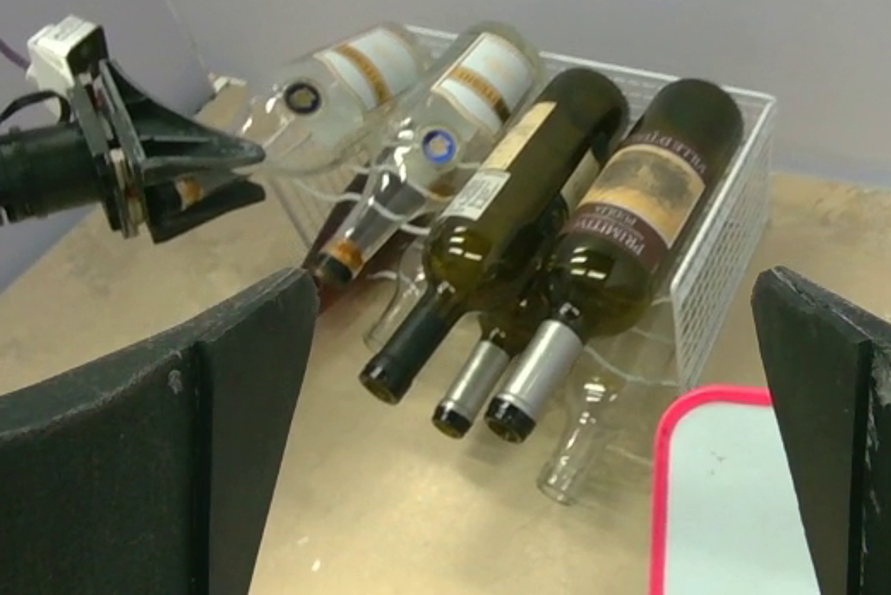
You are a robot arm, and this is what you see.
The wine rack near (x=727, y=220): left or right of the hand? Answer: right
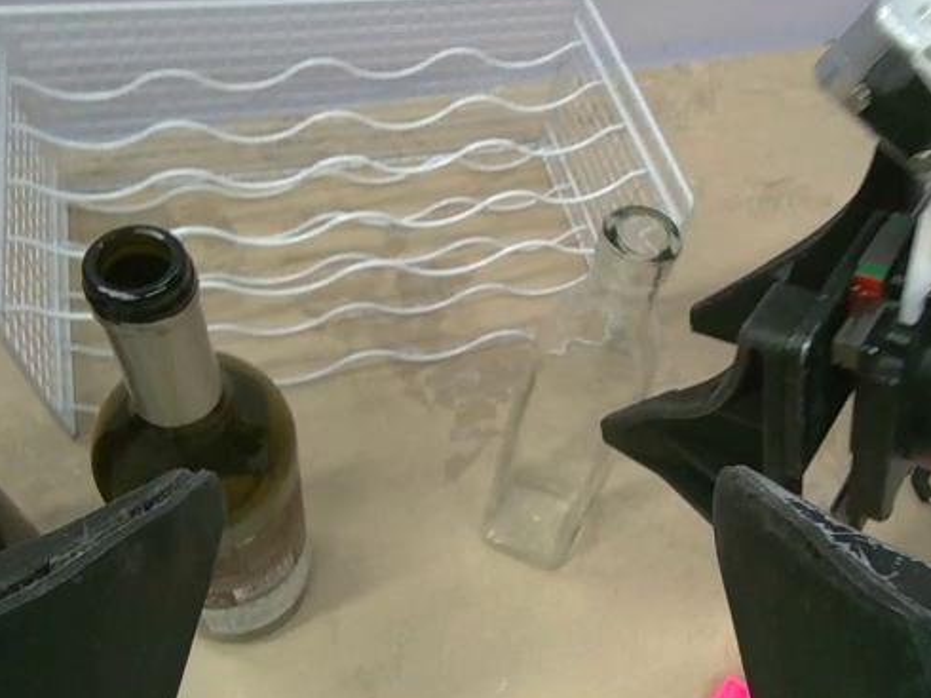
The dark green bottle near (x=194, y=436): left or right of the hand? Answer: left
